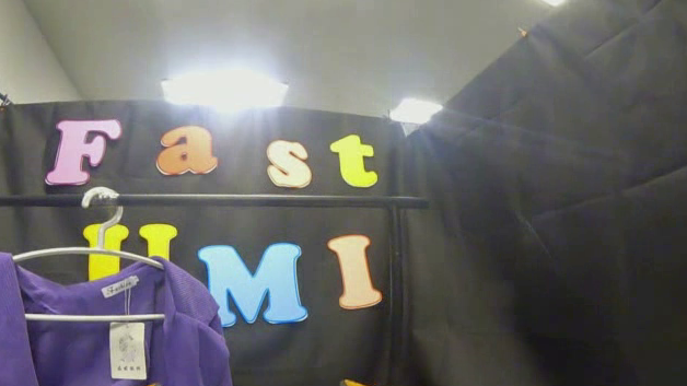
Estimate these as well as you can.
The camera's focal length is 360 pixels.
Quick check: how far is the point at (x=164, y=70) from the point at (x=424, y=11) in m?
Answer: 2.39 m
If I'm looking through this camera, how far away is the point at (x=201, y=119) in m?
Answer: 1.30 m
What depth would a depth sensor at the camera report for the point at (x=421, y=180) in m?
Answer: 1.41 m
